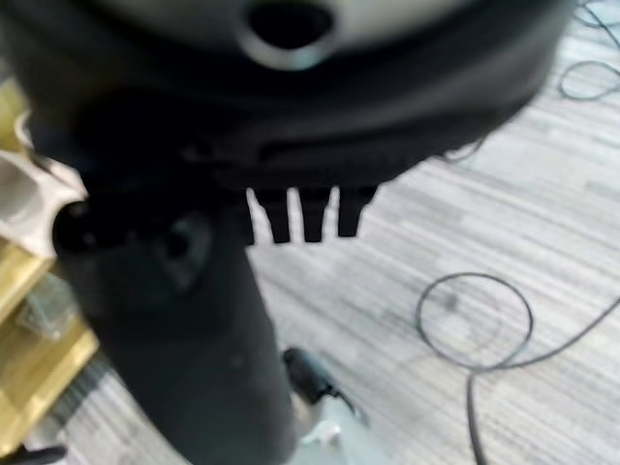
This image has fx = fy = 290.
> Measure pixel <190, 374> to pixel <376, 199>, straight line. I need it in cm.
about 61.7 centimeters
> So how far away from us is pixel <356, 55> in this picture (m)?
about 0.043 meters
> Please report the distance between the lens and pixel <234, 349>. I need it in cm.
about 7.8 centimeters
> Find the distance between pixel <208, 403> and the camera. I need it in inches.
about 3.2 inches
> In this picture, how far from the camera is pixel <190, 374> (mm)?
about 74 millimeters
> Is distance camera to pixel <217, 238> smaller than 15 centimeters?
yep
